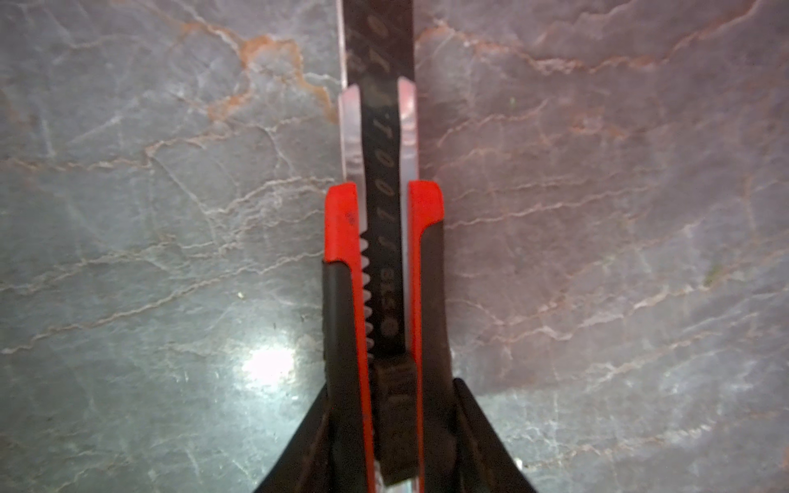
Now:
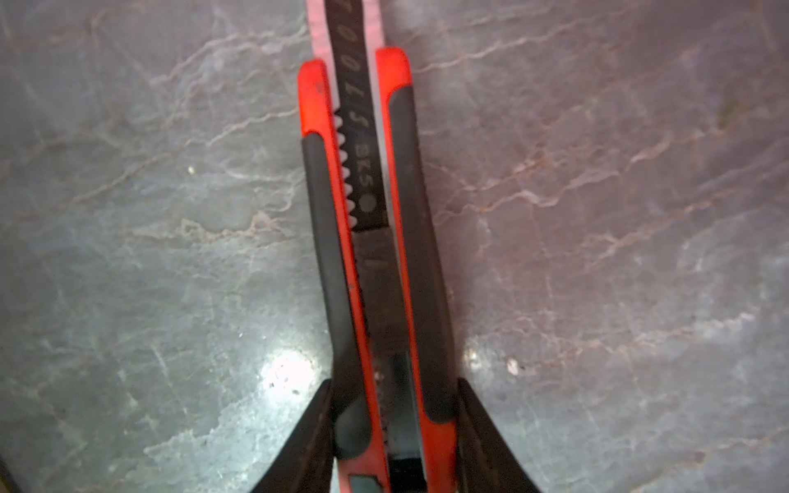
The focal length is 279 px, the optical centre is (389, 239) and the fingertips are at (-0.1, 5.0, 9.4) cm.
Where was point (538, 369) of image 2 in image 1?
[538, 467]
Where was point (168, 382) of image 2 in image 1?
[199, 480]
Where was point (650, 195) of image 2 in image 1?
[645, 334]
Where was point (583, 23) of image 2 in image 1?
[611, 195]
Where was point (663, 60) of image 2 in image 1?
[670, 230]
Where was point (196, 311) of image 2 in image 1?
[233, 419]
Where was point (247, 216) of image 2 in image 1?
[292, 338]
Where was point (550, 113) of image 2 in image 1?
[575, 265]
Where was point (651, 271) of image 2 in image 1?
[638, 392]
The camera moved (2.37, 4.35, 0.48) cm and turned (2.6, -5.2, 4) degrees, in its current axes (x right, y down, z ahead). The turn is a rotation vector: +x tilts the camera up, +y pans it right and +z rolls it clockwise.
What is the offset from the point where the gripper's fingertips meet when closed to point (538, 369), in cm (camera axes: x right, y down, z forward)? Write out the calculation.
Same point in image 1: (538, 467)
Lens distortion: small
Corrected for the turn = (538, 467) rotated by (-2.6, 5.2, -4) degrees = (597, 490)
Disparity in y = 490 − 369 = 121 px
Pixels from centre = 490 − 239 = 251 px
Depth = (focal length × move down − pixels from centre × move ahead) ÷ disparity = (279 × 4.35 − 251 × 0.48) ÷ 121 = (1213.65 − 120.48) ÷ 121 = 1093.17 ÷ 121 = 9.0 cm
Right of the camera ≈ 4.8 cm
Down from the camera ≈ 3.9 cm
Offset = (right, down, depth) − fingertips = (4.8, 3.9, 9.0) − (-0.1, 5.0, 9.4) = (4.9, -1.1, -0.4) cm
Between the fingers? maybe
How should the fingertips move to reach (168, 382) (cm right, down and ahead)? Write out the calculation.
Same point in image 1: (199, 480)
Lens distortion: small
Corrected for the turn = (199, 480) rotated by (-2.6, 5.2, -4) degrees = (244, 501)
Disparity in y = 501 − 382 = 119 px
Pixels from centre = 501 − 239 = 262 px
Depth = (focal length × move down − pixels from centre × move ahead) ÷ disparity = (279 × 4.35 − 262 × 0.48) ÷ 119 = (1213.65 − 125.76) ÷ 119 = 1087.89 ÷ 119 = 9.1 cm
Right of the camera ≈ -7.2 cm
Down from the camera ≈ 4.4 cm
Offset = (right, down, depth) − fingertips = (-7.2, 4.4, 9.1) − (-0.1, 5.0, 9.4) = (-7.1, -0.6, -0.3) cm
Between the fingers? no
